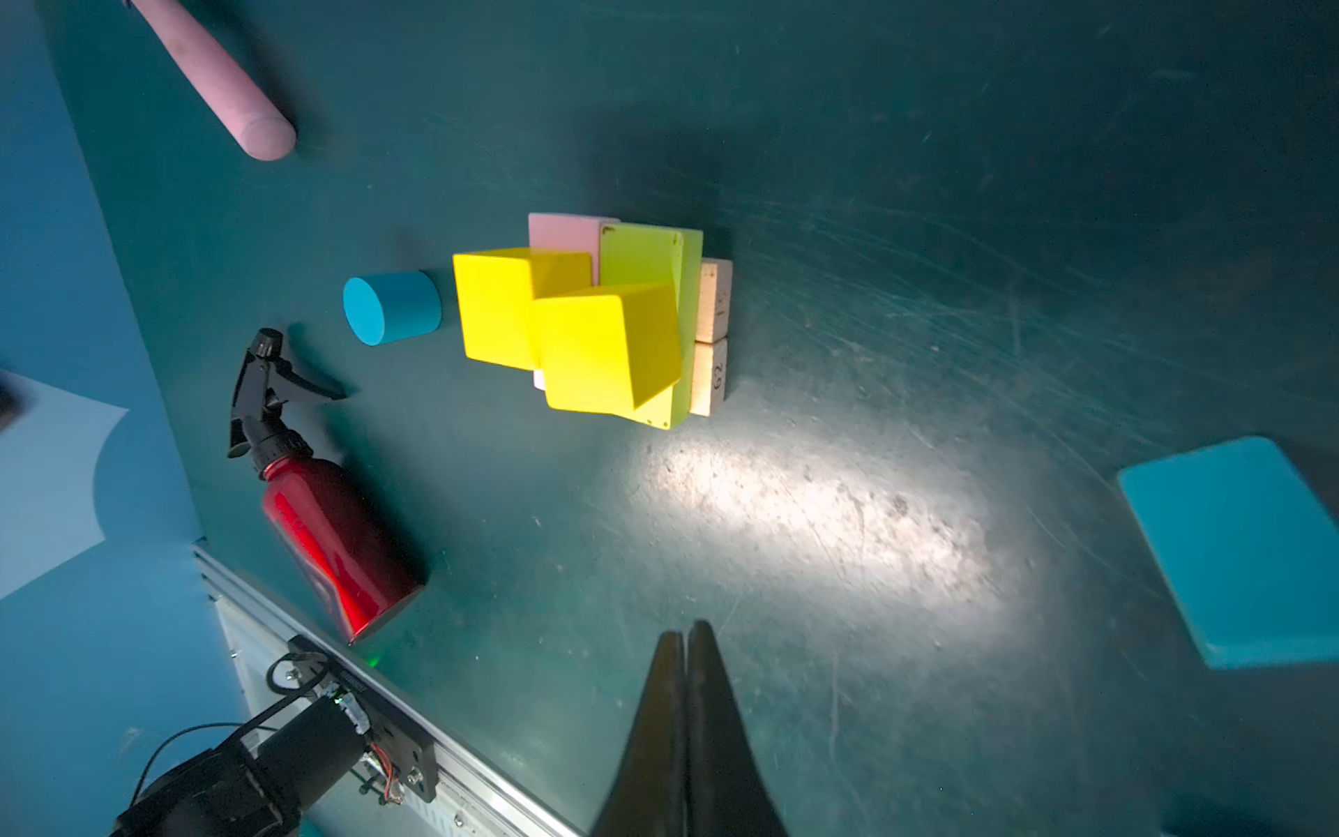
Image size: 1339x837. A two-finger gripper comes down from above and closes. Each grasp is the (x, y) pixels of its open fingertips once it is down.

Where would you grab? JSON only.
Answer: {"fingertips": [[398, 250], [425, 357]]}

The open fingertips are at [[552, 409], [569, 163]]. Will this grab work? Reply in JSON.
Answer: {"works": true}

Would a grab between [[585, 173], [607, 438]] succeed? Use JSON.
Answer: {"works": true}

